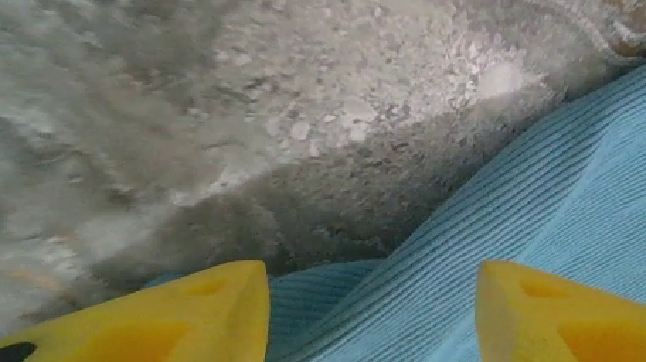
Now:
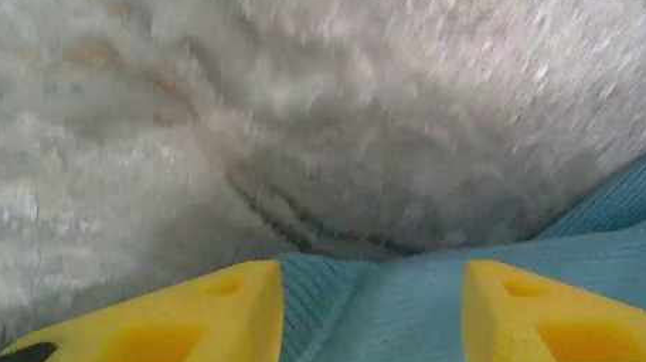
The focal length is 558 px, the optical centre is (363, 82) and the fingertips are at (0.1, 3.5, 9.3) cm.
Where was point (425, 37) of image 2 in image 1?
[334, 181]
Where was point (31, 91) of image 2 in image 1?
out of view
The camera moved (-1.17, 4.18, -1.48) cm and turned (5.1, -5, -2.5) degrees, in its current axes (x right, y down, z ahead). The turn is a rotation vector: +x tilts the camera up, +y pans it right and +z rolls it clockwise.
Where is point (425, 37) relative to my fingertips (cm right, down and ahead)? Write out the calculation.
Match in image 1: (334, 181)
Lens distortion: small
Corrected for the turn = (334, 181) rotated by (-5.1, 5, 2.5) degrees = (377, 233)
Shift in y = 233 - 37 = 196 px
Pixels from centre = 233 - 82 = 151 px
Depth = (focal length * move down - pixels from centre * move ahead) / shift = (558 * 4.18 - 151 * (-1.48)) / 196 = (2332.44 - (-223.48)) / 196 = 2555.92 / 196 = 13.0 cm
Right of the camera = (x - centre x) * depth / focal length = (425 - 363) * 13.0 / 558 = 1.4 cm
Down from the camera = (y - centre y) * depth / focal length = (37 - 82) * 13.0 / 558 = -1.0 cm
From the fingertips = (right, down, depth) - fingertips = (1.4, -1.0, 13.0) - (0.1, 3.5, 9.3) = (1.3, -4.5, 3.7) cm
Between the fingers? no
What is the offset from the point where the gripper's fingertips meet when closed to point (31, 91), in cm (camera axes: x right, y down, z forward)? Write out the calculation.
Match in image 1: out of view, so can't triangulate
Depth ≈ 10.8 cm
Right of the camera = (x - centre x) * depth / focal length = (31 - 363) * 10.8 / 558 = -6.4 cm
Down from the camera = (y - centre y) * depth / focal length = (91 - 82) * 10.8 / 558 = 0.2 cm
From the fingertips = (right, down, depth) - fingertips = (-6.4, 0.2, 10.8) - (0.1, 3.5, 9.3) = (-6.5, -3.3, 1.5) cm
Between the fingers? no
